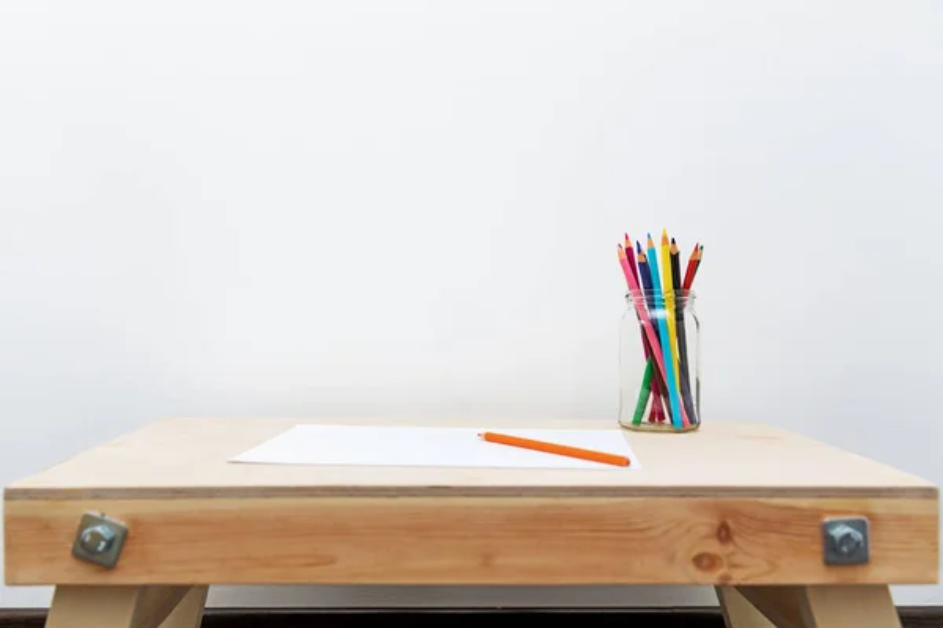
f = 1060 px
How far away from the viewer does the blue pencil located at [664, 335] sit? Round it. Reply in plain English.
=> The camera is separated from the blue pencil located at [664, 335] by 92 cm.
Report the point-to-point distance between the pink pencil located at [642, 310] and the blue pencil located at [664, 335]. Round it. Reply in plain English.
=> The 3D distance between the pink pencil located at [642, 310] and the blue pencil located at [664, 335] comes to 3 cm.
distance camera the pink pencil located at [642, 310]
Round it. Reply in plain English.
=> The scene depth at the pink pencil located at [642, 310] is 93 cm.
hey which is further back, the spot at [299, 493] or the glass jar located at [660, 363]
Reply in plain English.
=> Comparing the glass jar located at [660, 363] and the spot at [299, 493], the more distant object is the glass jar located at [660, 363].
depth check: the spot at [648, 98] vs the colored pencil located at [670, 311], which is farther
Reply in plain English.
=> Between the spot at [648, 98] and the colored pencil located at [670, 311], the more distant from the lens is the spot at [648, 98].
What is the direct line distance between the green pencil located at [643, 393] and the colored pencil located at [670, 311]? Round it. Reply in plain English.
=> Taking depth into account, the green pencil located at [643, 393] and the colored pencil located at [670, 311] are 8 cm apart.
